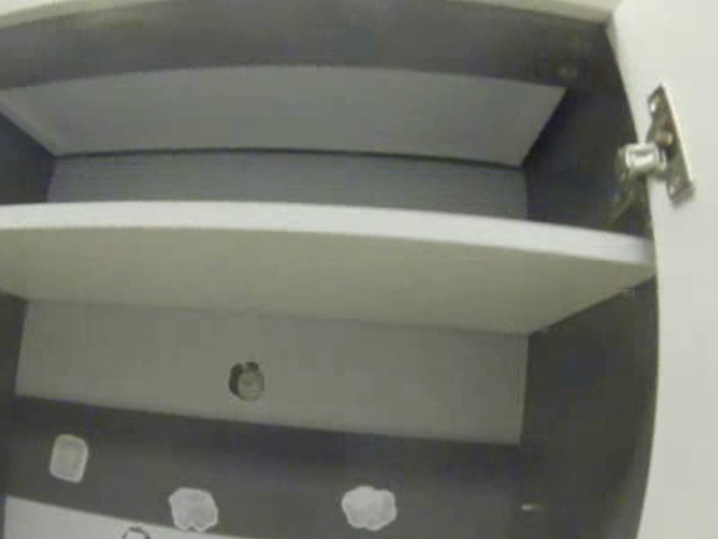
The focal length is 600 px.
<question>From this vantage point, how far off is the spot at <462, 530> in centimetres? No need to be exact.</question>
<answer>48 cm</answer>
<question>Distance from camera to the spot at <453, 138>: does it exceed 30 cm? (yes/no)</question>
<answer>Yes</answer>
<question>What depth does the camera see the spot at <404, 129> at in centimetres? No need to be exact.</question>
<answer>50 cm</answer>
